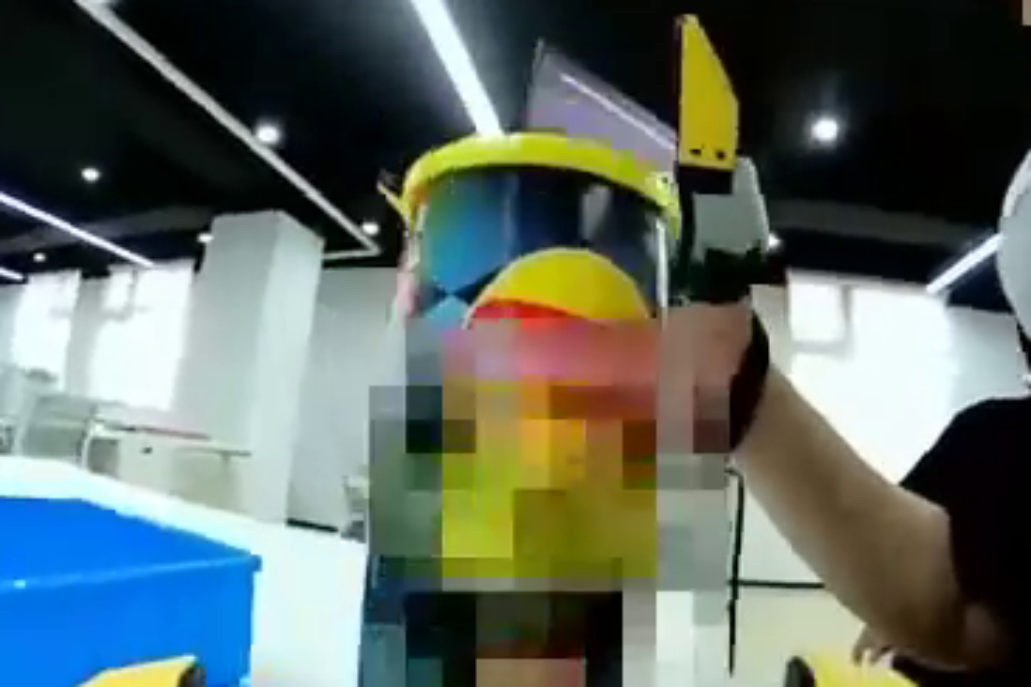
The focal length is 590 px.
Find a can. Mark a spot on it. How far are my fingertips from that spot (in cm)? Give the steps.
Where the fingertips would meet: pixel (486, 614), depth ≈ 12.4 cm
Can: pixel (511, 465), depth ≈ 10.9 cm
Forward = object depth - fingertip depth = 10.9 - 12.4 = -1.5 cm
Right of the fingertips ≈ 0.5 cm
Down from the fingertips ≈ -3.6 cm
Straight-line distance = √(forward² + right² + down²) = √((-1.5)² + 0.5² + (-3.6)²) = 3.9 cm
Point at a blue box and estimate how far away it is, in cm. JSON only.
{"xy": [102, 578], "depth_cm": 18.3}
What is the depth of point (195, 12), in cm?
232.4
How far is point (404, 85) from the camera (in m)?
3.00
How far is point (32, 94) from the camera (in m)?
2.71
